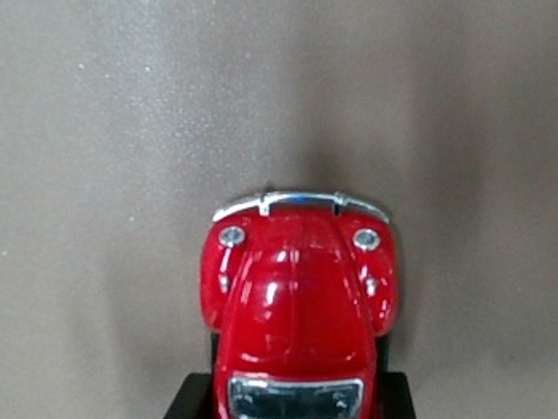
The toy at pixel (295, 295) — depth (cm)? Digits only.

13.8

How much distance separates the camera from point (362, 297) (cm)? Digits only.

14.1

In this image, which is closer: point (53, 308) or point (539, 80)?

point (539, 80)

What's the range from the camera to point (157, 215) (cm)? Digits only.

15.4

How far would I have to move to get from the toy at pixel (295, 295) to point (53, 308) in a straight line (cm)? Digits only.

6.5

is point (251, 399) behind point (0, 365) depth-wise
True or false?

false

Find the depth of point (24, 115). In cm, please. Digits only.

14.9

